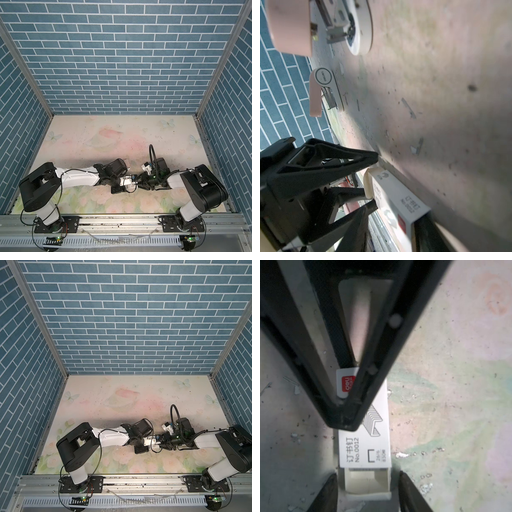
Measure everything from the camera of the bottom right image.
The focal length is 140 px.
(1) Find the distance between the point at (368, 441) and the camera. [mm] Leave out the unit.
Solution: 77
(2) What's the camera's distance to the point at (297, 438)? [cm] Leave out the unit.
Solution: 9
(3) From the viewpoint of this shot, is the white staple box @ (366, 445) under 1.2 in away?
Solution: no
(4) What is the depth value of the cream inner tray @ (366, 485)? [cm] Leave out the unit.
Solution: 8
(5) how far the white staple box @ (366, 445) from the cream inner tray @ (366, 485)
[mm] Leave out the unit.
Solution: 21
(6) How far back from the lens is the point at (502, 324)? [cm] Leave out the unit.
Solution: 11
